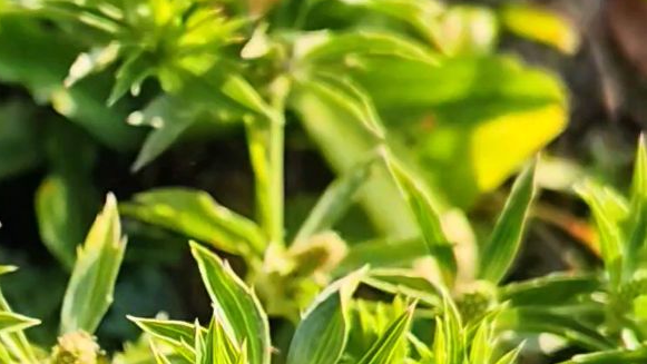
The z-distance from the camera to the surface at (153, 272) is 38.9 centimeters.
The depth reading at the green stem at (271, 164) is 35.7 centimeters.
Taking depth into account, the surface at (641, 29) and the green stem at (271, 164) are 12.6 centimeters apart.
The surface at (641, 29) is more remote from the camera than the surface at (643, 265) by 11.8 centimeters.
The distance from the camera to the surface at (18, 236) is 40.3 centimeters.
